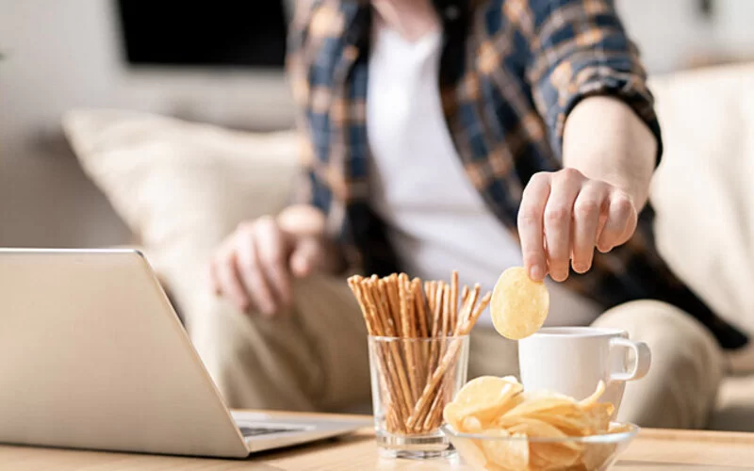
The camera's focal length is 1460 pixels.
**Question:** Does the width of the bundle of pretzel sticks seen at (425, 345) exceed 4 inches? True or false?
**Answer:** false

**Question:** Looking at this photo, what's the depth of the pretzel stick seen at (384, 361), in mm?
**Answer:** 1196 millimeters

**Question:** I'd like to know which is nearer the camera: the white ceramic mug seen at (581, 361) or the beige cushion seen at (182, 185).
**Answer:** the white ceramic mug

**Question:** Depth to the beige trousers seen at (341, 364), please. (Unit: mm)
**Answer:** 2013 millimeters

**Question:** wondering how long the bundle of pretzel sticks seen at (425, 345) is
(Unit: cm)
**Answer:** 12.7 centimeters

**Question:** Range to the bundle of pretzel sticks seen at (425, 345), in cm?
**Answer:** 118.3 centimeters

